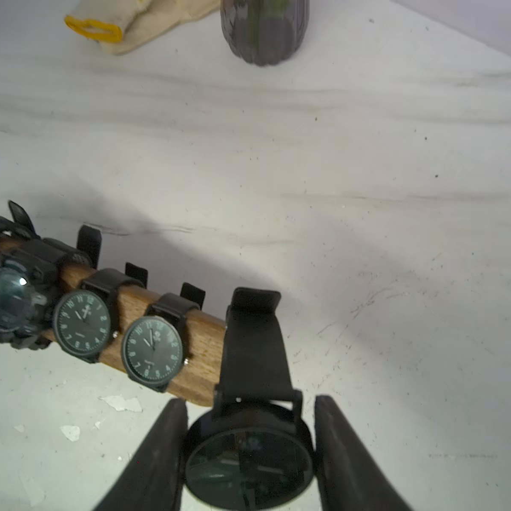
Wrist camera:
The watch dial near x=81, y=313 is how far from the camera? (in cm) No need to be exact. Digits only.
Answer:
18
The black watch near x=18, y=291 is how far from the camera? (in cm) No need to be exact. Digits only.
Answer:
18
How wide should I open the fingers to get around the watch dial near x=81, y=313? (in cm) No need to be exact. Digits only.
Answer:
4
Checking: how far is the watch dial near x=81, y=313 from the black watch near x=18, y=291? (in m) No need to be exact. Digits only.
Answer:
0.04
